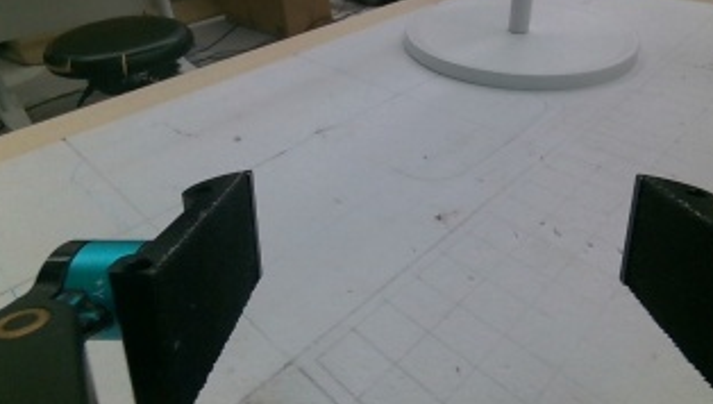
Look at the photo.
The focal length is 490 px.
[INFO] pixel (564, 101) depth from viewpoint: 14 inches
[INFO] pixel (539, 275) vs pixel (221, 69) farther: pixel (221, 69)
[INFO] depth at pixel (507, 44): 16 inches
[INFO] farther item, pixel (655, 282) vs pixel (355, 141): pixel (355, 141)
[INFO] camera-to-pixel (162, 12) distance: 74 inches
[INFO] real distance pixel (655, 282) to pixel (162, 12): 82 inches
